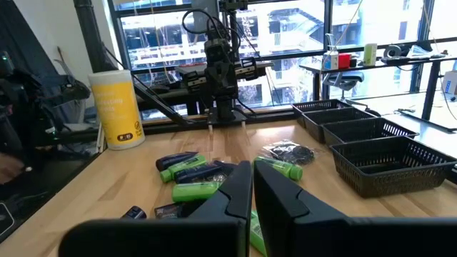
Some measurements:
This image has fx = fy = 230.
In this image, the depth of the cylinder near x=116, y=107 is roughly 61.2 cm.
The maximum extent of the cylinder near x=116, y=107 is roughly 21.2 cm.
